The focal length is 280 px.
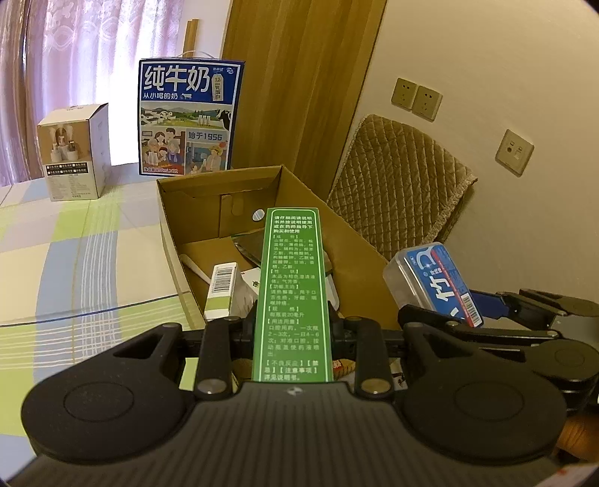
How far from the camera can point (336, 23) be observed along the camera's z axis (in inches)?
25.56

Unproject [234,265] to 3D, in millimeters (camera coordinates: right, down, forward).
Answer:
(-60, 27, 273)

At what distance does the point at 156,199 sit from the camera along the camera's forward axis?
1.757ft

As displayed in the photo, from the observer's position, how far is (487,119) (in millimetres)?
538

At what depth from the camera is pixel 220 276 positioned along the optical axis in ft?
0.87

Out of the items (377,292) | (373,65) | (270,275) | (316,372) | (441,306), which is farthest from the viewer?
(373,65)

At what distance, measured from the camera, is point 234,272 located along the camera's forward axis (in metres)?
0.27

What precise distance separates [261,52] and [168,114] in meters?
0.31

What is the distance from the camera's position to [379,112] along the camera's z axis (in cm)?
83.4

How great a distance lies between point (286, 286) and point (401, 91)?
85.2 centimetres

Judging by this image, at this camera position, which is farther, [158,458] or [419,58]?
[419,58]

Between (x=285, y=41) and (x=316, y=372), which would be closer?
(x=316, y=372)

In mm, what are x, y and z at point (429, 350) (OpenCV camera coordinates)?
(41, 34, 74)

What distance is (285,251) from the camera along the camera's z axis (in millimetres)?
136

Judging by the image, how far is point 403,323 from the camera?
175 mm

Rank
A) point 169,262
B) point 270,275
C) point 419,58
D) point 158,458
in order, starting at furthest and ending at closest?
1. point 419,58
2. point 169,262
3. point 270,275
4. point 158,458

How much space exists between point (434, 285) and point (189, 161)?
581 mm

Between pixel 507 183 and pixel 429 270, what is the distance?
580 mm

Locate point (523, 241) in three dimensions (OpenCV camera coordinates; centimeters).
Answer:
(57.1, 0.8, 52.5)

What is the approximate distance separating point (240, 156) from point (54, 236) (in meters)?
0.57

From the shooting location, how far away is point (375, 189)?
0.83m

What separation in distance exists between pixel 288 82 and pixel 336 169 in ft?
1.41

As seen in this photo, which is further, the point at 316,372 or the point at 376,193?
the point at 376,193
